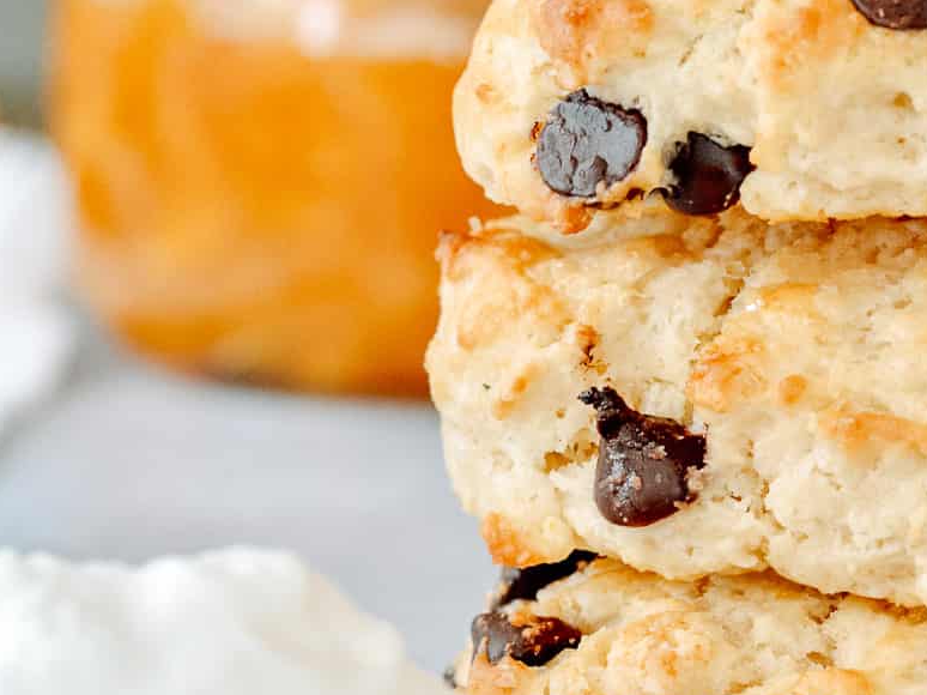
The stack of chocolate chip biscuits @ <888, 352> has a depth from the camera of 0.267 meters.
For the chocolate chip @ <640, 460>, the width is 0.009 meters.
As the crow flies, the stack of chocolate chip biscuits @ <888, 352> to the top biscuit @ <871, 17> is 0.026 meters.
